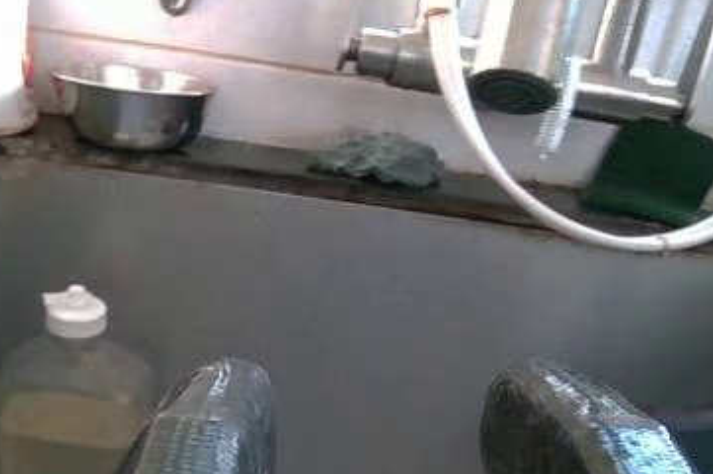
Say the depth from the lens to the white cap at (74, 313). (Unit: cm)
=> about 38.0 cm
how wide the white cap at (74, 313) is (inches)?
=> about 1.1 in
